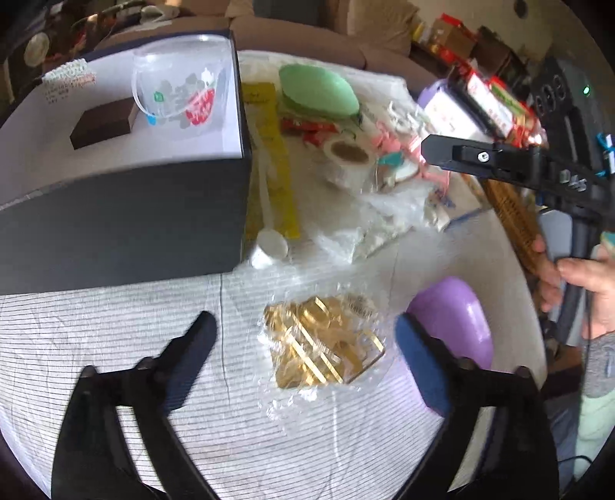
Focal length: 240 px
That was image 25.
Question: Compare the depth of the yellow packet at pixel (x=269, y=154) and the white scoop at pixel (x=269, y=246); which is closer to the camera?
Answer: The white scoop

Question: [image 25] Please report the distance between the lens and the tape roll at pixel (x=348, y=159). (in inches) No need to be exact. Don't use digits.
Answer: Nine inches

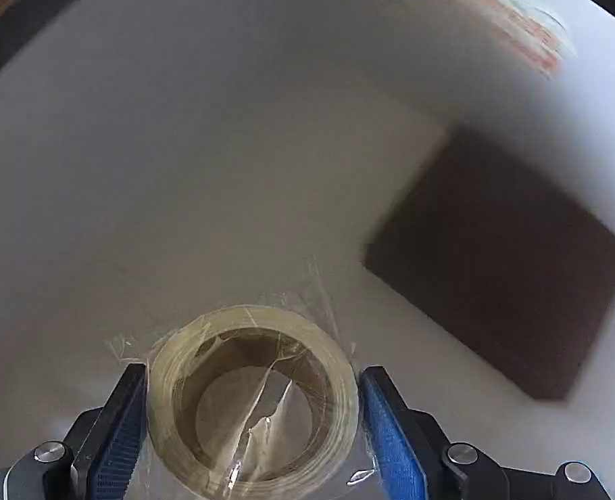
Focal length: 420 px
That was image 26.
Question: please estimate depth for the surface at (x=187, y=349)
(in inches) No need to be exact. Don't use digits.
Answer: Five inches

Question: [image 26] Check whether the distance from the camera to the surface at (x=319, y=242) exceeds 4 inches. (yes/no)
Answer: Yes

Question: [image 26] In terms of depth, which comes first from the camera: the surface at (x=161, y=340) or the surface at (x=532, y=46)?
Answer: The surface at (x=532, y=46)

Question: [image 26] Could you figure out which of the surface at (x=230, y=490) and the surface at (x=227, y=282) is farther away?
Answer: The surface at (x=227, y=282)

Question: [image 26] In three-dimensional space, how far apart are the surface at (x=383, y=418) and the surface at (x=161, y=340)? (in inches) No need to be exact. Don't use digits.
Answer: Four inches

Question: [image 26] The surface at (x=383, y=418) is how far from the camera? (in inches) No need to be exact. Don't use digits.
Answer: Four inches

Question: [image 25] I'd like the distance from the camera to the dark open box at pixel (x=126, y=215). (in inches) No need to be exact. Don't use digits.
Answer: Four inches

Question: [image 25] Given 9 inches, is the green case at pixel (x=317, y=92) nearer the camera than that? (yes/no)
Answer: No

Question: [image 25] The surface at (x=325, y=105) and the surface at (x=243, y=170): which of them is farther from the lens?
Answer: The surface at (x=325, y=105)

